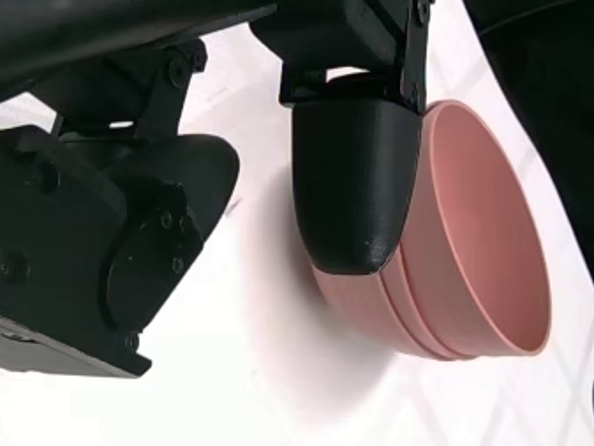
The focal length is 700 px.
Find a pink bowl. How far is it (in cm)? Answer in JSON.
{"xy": [471, 242], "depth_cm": 37.0}
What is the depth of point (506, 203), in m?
0.37
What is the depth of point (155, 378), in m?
0.26
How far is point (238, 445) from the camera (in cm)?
28.2
